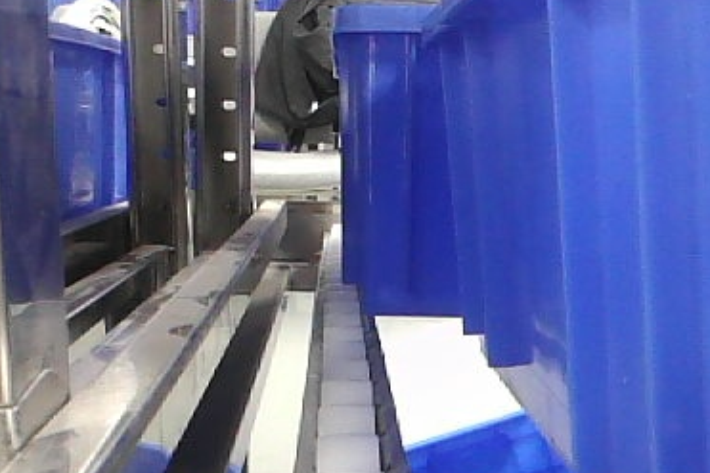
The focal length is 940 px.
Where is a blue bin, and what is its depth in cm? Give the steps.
Location: (400, 253)
Edges: (386, 5), (402, 313)
Apparent span = √((402 - 386)² + (313 - 5)²) = 308 px
Actual span ≈ 17.4 cm
Depth = focal length · actual span / apparent span = 940 · 17.4 / 308 = 53.1 cm
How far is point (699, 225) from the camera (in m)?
0.178
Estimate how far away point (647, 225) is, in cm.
19.9
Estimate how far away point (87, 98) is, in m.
0.842
